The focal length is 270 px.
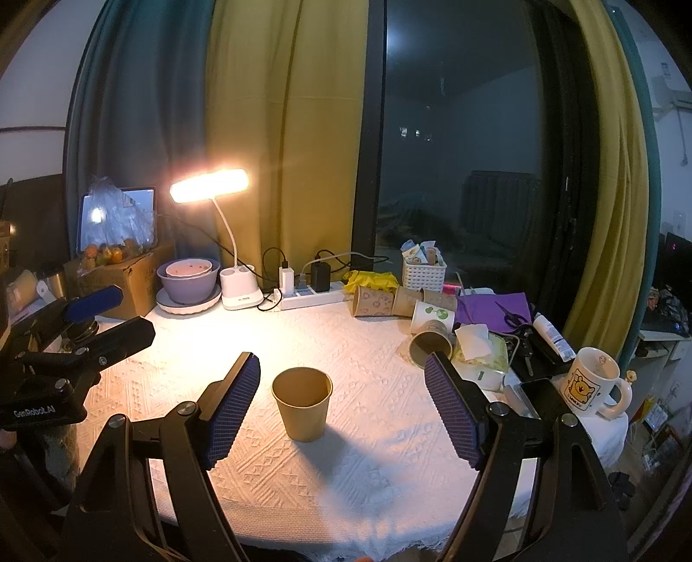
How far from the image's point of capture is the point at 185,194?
0.421m

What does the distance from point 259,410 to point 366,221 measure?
529mm

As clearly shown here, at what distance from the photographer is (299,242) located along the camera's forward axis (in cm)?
64.2

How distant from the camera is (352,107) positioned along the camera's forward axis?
0.497 meters

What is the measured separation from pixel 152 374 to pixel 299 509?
323 millimetres

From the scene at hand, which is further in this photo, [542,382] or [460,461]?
[542,382]

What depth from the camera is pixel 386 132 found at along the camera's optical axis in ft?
2.018

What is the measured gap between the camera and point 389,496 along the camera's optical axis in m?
0.214

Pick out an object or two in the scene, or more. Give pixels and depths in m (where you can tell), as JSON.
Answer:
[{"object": "mug", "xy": [591, 383]}, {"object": "lit desk lamp", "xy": [210, 185], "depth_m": 0.425}]

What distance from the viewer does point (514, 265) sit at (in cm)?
91.9

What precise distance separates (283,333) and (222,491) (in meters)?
0.342

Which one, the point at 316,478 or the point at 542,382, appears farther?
the point at 542,382

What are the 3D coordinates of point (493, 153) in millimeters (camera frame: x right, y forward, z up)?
(511, 717, 442)

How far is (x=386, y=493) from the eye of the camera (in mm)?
217

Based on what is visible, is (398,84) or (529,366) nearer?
(529,366)

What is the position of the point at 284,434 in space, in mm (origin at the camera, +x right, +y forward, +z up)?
(-74, 294, -192)

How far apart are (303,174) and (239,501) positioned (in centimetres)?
60.9

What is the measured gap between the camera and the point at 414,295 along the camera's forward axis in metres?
0.571
